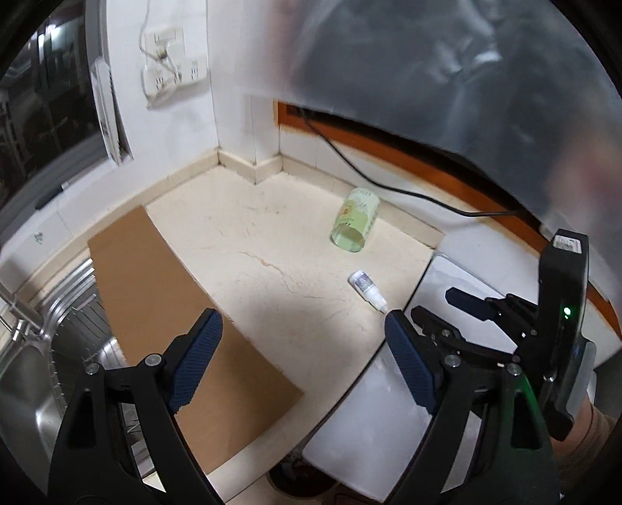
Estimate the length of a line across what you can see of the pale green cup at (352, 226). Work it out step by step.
Actual size ≈ 12.2 cm
Edges: (342, 249), (368, 190)
Apparent size = √((368 − 342)² + (249 − 190)²) = 64 px
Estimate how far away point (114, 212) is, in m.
0.467
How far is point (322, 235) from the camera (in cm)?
45.7
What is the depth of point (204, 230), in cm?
46.1
